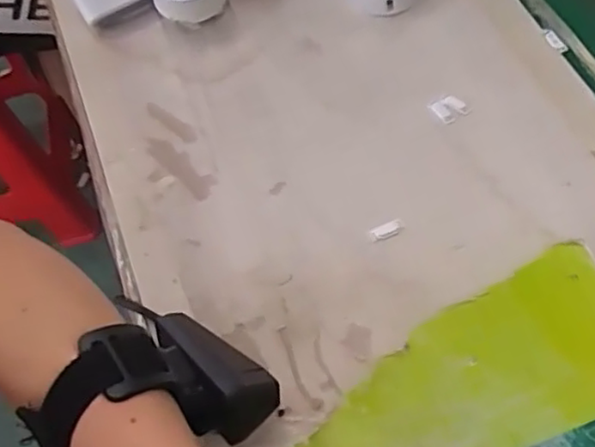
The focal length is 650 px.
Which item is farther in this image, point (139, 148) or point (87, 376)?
point (139, 148)

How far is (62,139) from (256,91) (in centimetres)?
102.3

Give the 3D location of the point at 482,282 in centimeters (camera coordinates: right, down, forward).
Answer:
(10.7, 3.4, 36.7)

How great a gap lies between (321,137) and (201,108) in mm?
90

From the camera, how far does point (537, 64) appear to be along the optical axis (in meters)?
0.449

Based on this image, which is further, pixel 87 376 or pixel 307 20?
pixel 307 20

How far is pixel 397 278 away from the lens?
377 mm

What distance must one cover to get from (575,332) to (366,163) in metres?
0.163

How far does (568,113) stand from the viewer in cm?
42.3

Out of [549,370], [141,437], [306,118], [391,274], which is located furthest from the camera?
[306,118]

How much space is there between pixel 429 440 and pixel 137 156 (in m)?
0.260

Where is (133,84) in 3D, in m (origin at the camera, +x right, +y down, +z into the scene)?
(-0.117, -0.099, 0.483)

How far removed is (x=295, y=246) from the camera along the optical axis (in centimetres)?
39.5

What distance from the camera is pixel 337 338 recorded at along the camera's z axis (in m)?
0.360

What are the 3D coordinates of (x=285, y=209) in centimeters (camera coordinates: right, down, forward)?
(-0.7, -0.9, 41.2)

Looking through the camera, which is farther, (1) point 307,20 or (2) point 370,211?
(1) point 307,20

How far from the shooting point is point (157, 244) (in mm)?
403

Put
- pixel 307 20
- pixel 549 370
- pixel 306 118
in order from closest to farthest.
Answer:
pixel 549 370 → pixel 306 118 → pixel 307 20

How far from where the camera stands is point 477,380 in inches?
13.33

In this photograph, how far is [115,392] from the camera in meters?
0.254

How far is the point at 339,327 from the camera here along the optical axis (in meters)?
0.362

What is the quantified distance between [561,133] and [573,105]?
2.5 centimetres

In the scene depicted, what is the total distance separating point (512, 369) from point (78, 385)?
21.6cm
